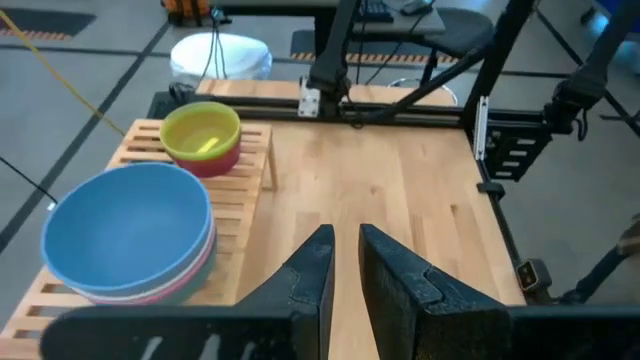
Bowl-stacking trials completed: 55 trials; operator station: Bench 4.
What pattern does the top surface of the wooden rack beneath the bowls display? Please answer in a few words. Parallel slats with gaps
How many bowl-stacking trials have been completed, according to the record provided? According to the record, 55 trials have been completed.
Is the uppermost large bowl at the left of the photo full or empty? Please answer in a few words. It is empty.
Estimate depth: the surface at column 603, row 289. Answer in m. 1.52 m
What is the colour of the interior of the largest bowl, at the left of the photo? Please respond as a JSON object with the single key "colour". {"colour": "blue"}
